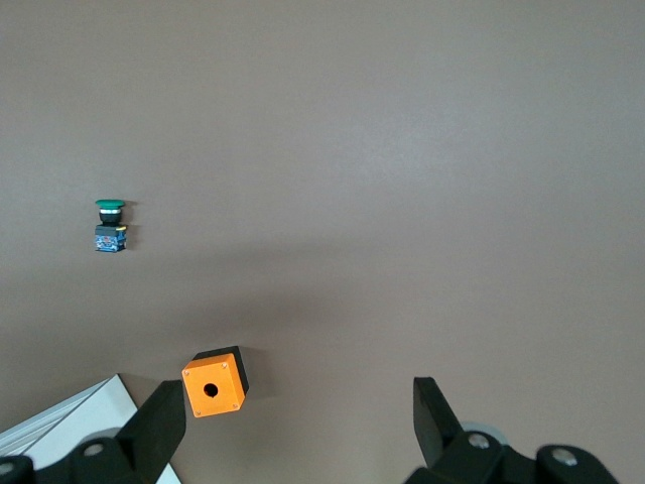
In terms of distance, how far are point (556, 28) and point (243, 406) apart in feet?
2.455

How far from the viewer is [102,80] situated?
1.896 ft

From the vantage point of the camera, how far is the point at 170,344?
2.093 ft

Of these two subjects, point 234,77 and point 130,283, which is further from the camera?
point 130,283

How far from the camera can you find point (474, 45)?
55.3 cm

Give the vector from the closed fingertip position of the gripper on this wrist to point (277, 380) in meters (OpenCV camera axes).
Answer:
(-0.067, 0.166, 0.478)

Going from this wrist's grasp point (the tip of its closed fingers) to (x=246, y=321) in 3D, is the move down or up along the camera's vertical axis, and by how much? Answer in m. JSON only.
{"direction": "down", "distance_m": 0.065}

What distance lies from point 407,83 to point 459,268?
288 millimetres

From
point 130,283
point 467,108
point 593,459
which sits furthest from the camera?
point 130,283

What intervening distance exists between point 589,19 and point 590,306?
418 millimetres

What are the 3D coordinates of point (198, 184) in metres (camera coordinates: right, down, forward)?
(-0.195, -0.091, 0.598)

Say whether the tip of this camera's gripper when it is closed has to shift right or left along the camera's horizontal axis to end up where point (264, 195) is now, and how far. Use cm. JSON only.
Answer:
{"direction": "left", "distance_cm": 8.1}

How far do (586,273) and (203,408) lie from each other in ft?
2.043

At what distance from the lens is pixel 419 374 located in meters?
0.631

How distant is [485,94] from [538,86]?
7.7 cm

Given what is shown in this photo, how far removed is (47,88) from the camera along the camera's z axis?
582 mm

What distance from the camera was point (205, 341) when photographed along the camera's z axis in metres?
0.635

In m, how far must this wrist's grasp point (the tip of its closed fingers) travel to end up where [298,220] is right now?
0.448

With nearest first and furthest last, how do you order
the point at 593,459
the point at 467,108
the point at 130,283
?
the point at 593,459 < the point at 467,108 < the point at 130,283

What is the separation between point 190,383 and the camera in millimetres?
585

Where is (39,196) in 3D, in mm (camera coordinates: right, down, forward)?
(-449, -75, 608)

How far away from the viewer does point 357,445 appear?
25.78 inches

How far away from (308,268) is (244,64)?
0.319m

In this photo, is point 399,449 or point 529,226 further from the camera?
point 399,449

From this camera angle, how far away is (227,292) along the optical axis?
2.040ft

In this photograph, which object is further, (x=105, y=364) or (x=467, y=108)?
(x=105, y=364)

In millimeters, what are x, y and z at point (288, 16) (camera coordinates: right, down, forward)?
(-52, -325, 556)
